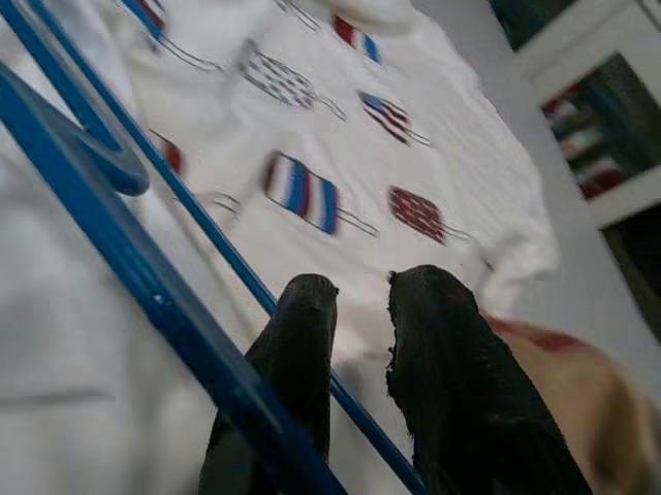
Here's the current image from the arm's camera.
Q1. What's the camera depth reading for the blue bars at (155, 299)?
A1. roughly 5.3 cm

Q2. What's the additional depth of the spot at pixel (394, 45) compared with the spot at pixel (52, 411)?
A2. roughly 29.9 cm

Q3. From where this photo was taken, how far away is the spot at pixel (448, 63)?
A3. roughly 45.7 cm

Q4. Distance to the spot at pixel (431, 242) exceeds distance to the spot at pixel (307, 153) by how much?
A4. roughly 4.4 cm

Q5. Is the camera more than 10 cm away from the spot at pixel (436, 258)?
A5. yes

Q6. what depth is the spot at pixel (337, 158) at
A6. roughly 25.9 cm

Q7. If you measured straight from the blue bars at (155, 299) to the spot at pixel (431, 242) with a ruler, what would you get?
A7. roughly 25.0 cm

